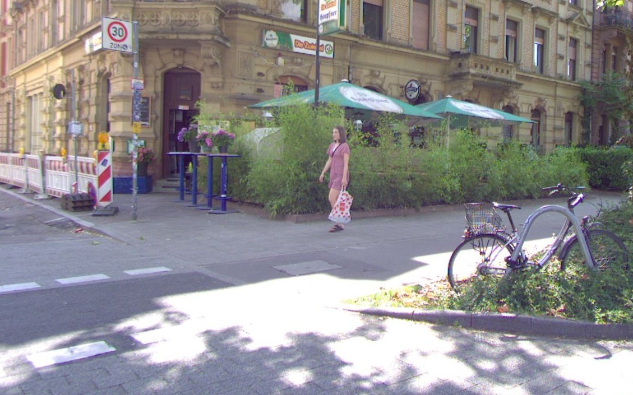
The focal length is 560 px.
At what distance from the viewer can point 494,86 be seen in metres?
23.2

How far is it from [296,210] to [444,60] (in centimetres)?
1316

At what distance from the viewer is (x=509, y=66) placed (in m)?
22.4

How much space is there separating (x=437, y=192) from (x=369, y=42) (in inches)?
302

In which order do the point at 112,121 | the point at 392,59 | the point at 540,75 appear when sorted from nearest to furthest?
the point at 112,121 < the point at 392,59 < the point at 540,75

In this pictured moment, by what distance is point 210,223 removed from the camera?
406 inches

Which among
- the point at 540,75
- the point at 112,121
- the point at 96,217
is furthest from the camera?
the point at 540,75

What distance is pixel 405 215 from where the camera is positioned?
11753 mm

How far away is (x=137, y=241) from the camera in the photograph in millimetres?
8499

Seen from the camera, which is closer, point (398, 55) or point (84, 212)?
point (84, 212)

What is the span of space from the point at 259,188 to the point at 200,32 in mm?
5692

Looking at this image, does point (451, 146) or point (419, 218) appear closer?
point (419, 218)

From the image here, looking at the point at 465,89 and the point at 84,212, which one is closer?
the point at 84,212

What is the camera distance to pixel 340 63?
18264 millimetres

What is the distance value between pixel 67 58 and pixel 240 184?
1347 centimetres

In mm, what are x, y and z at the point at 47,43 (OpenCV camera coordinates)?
(-11764, -6529, 24972)

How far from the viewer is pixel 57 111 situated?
23.4 meters

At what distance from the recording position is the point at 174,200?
46.4ft

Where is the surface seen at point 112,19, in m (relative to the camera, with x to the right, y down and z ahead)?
(-3.78, -3.19, 10.48)

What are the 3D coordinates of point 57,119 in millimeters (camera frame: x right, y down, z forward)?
(-10369, -3032, 23035)

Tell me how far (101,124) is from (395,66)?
10325mm

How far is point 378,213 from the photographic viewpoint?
11.9m

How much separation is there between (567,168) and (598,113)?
14156 millimetres
